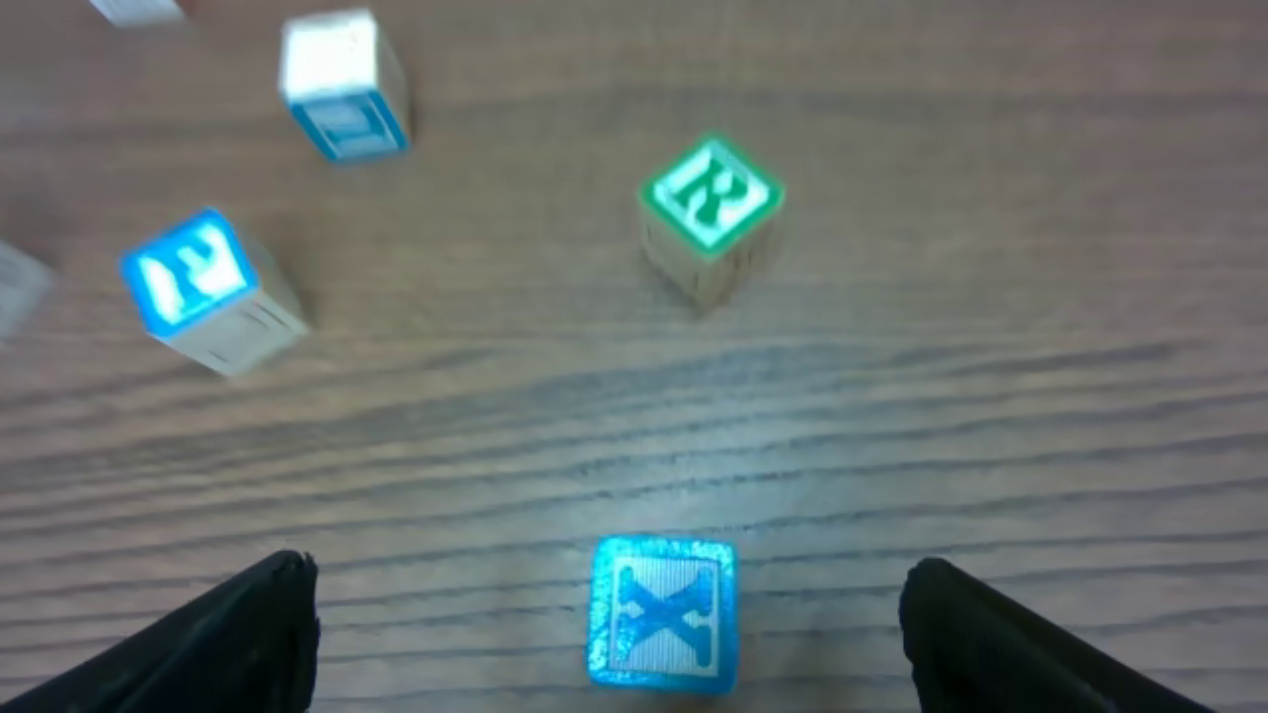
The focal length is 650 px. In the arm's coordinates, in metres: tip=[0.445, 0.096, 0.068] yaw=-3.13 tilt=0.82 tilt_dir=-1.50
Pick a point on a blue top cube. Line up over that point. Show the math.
Blue top cube: at (662, 646)
Going straight down, the gripper lands at: (640, 596)
Error right in the image ~ 0.005 m
Error up in the image ~ -0.009 m
Image right, in the arm's axes = (cos(yaw), sin(yaw)) = (cos(-3.13), sin(-3.13)) = (-1.000, -0.012)
Image up, in the arm's axes = (-sin(yaw), cos(yaw)) = (0.012, -1.000)
Move = error right * image right + error up * image up = 0.005 * (-1.000, -0.012) + (-0.009) * (0.012, -1.000) = (-0.005, 0.009) m
Target = tip + move = (0.445, 0.096) + (-0.005, 0.009) = (0.440, 0.105) m
Distance to move = sqrt((-0.005)**2 + 0.009**2) = 0.010 m
Lined up before the move (within 0.02 m)? 0.010 < 0.02, so yes
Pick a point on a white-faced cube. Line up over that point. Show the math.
White-faced cube: at (218, 304)
Going straight down, the gripper lands at: (640, 596)
Error right in the image ~ -0.112 m
Error up in the image ~ 0.072 m
Image right, in the arm's axes = (cos(yaw), sin(yaw)) = (cos(-3.13), sin(-3.13)) = (-1.000, -0.012)
Image up, in the arm's axes = (-sin(yaw), cos(yaw)) = (0.012, -1.000)
Move = error right * image right + error up * image up = -0.112 * (-1.000, -0.012) + 0.072 * (0.012, -1.000) = (0.113, -0.071) m
Target = tip + move = (0.445, 0.096) + (0.113, -0.071) = (0.558, 0.025) m
Distance to move = sqrt(0.113**2 + (-0.071)**2) = 0.133 m
Lined up before the move (within 0.02 m)? 0.133 >= 0.02, so no
